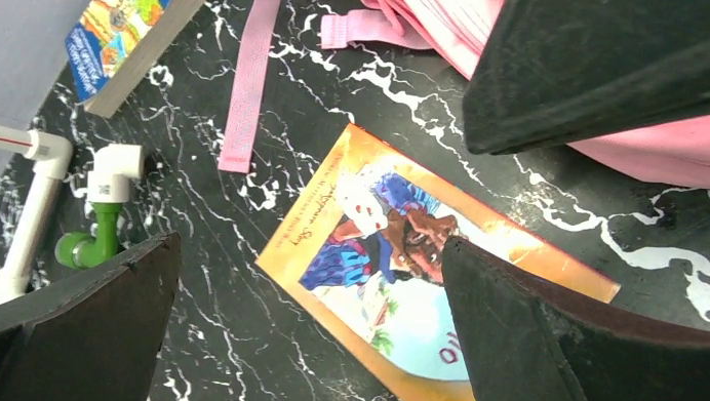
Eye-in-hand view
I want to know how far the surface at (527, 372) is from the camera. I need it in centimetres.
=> 9.4 cm
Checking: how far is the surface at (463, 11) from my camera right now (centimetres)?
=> 23.1 cm
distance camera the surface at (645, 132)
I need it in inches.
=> 7.3 in
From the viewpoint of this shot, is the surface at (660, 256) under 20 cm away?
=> no
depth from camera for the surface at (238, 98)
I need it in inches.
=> 14.5 in
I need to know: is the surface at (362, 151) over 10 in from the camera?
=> yes
